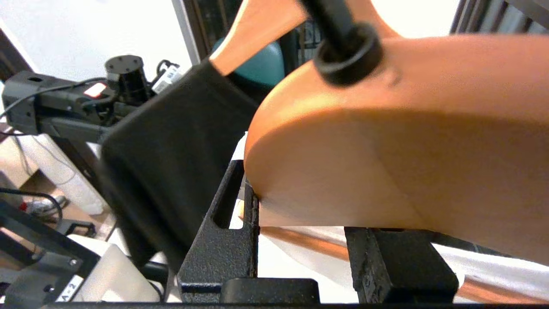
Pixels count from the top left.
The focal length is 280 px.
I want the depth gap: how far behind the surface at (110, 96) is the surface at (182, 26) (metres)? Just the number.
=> 1.1
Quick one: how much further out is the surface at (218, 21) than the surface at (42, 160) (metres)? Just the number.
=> 0.3
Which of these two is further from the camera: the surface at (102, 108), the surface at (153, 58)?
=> surface at (153, 58)
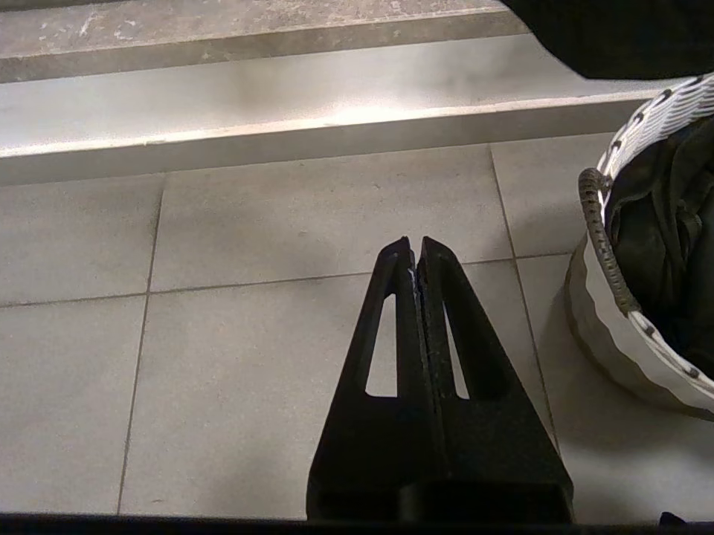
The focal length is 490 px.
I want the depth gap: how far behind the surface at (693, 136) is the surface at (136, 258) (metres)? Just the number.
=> 0.3
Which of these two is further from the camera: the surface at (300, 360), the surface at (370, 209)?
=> surface at (370, 209)
